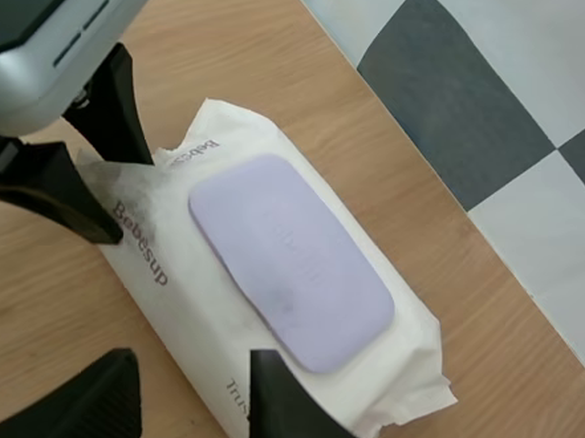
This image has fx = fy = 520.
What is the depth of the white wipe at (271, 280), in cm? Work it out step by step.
Physical size ≈ 12.0 cm
Endpoints: (170, 351), (357, 222)
Apparent size = √((357 - 170)² + (351 - 222)²) = 227 px
Distance from the camera = focal length · physical size / apparent size = 520 · 12.0 / 227 = 27.5 cm
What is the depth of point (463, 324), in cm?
36.1
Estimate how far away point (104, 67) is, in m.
0.229
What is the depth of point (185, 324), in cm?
25.0
